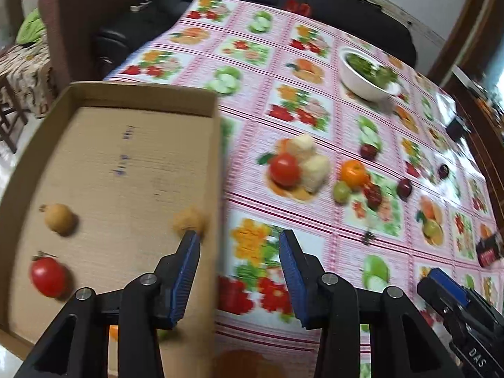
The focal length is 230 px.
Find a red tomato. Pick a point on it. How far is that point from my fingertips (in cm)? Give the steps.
Where the fingertips would meet: at (238, 236), depth ≈ 13.1 cm
Red tomato: at (285, 172), depth ≈ 22.6 cm
Forward = object depth − fingertip depth = 22.6 − 13.1 = 9.5 cm
Right of the fingertips ≈ 4.8 cm
Down from the fingertips ≈ -4.0 cm
Total distance = √(forward² + right² + down²) = √(9.5² + 4.8² + (-4.0)²) = 11.4 cm
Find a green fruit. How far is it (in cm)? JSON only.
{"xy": [342, 192], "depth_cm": 23.3}
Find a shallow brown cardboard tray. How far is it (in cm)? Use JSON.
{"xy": [128, 156], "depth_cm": 22.0}
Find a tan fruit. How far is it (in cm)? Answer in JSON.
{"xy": [58, 217], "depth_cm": 14.7}
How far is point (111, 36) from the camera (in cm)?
91.2
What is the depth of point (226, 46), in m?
0.392
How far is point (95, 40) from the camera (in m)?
0.924
